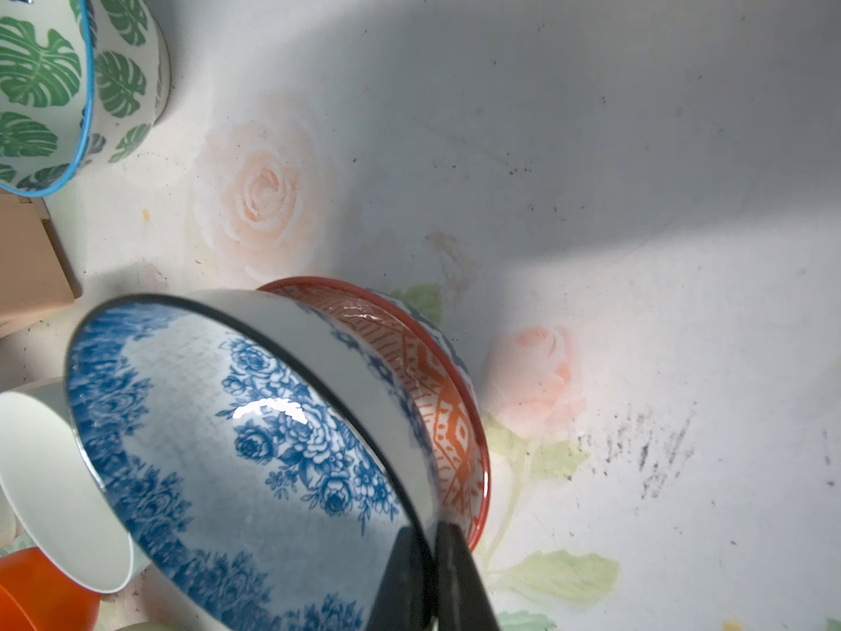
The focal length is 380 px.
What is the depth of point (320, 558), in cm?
13.4
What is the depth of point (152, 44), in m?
0.164
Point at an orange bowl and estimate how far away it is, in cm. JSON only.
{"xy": [35, 611], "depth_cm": 29.7}
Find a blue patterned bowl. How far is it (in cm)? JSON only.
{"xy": [255, 442], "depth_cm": 14.2}
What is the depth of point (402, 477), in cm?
7.6
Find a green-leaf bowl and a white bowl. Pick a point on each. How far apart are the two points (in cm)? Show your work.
Green-leaf bowl: at (46, 75), depth ≈ 20.1 cm
White bowl: at (68, 519), depth ≈ 23.6 cm
Difference in the image plane ≈ 23.8 cm
Depth difference = 23.6 - 20.1 = 3.5 cm
Total distance = √(difference in the image plane² + depth difference²) = √(23.8² + 3.5²) = 24.1 cm
